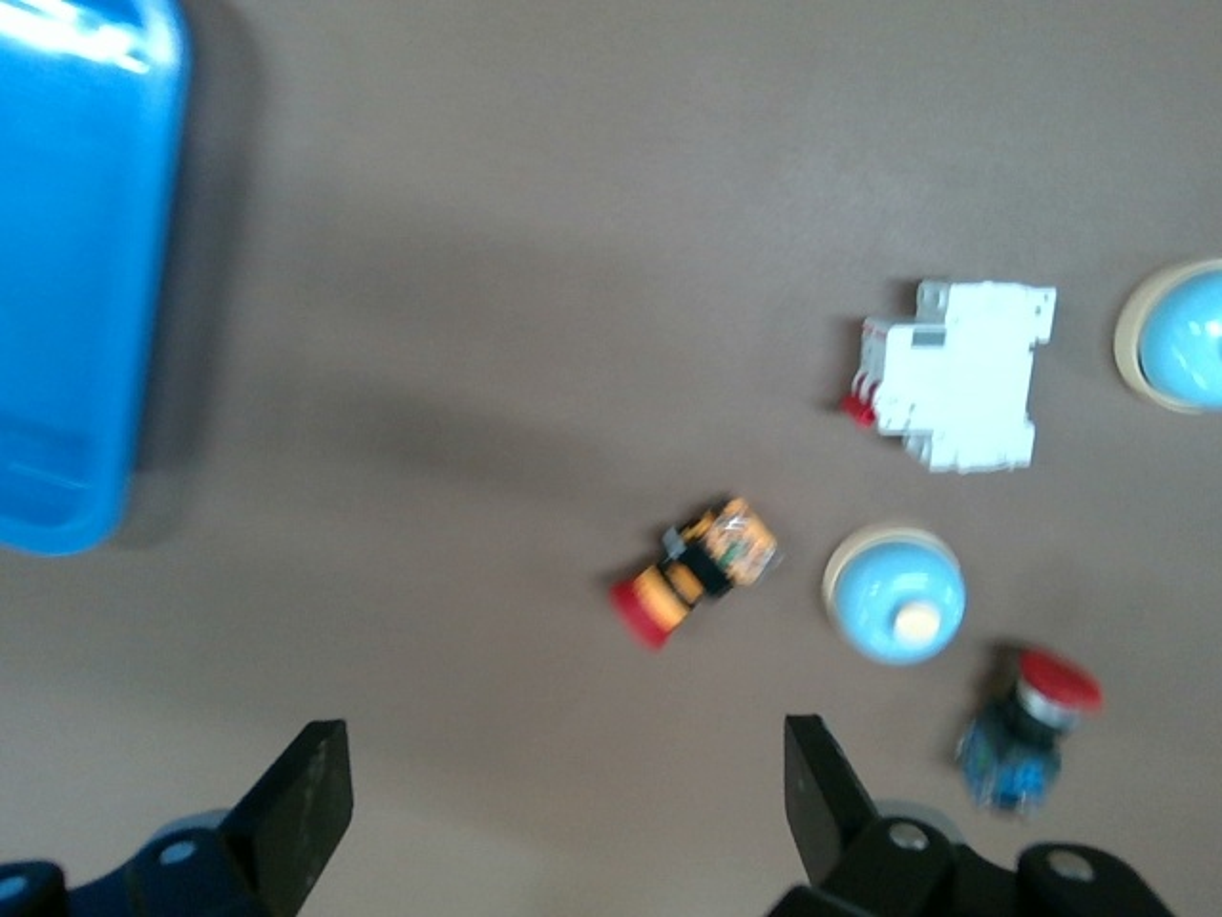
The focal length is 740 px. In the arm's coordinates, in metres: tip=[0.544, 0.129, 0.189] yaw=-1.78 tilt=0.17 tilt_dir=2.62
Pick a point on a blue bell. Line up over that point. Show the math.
Blue bell: at (1169, 333)
Where the gripper would land: (609, 473)
Gap right in the picture ≈ 0.237 m
Gap up in the picture ≈ 0.069 m
Picture right, in the arm's axes = (cos(yaw), sin(yaw)) = (cos(-1.78), sin(-1.78)) = (-0.208, -0.978)
Picture up, in the arm's axes = (-sin(yaw), cos(yaw)) = (0.978, -0.208)
Move = gap right · picture right + gap up · picture up = 0.237 · (-0.208, -0.978) + 0.069 · (0.978, -0.208) = (0.018, -0.246) m
Target = tip + move = (0.544, 0.129) + (0.018, -0.246) = (0.562, -0.117) m
Length of the move = √(0.018² + (-0.246)²) = 0.247 m
Lined up before the move (within 0.02 m)? 0.247 ≥ 0.02, so no
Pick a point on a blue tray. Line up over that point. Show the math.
Blue tray: at (90, 67)
Where the gripper would land: (609, 473)
Gap right in the picture ≈ -0.215 m
Gap up in the picture ≈ 0.180 m
Picture right, in the arm's axes = (cos(yaw), sin(yaw)) = (cos(-1.78), sin(-1.78)) = (-0.208, -0.978)
Picture up, in the arm's axes = (-sin(yaw), cos(yaw)) = (0.978, -0.208)
Move = gap right · picture right + gap up · picture up = -0.215 · (-0.208, -0.978) + 0.180 · (0.978, -0.208) = (0.221, 0.173) m
Target = tip + move = (0.544, 0.129) + (0.221, 0.173) = (0.765, 0.302) m
Length of the move = √(0.221² + 0.173²) = 0.281 m
Lined up before the move (within 0.02 m)? 0.281 ≥ 0.02, so no
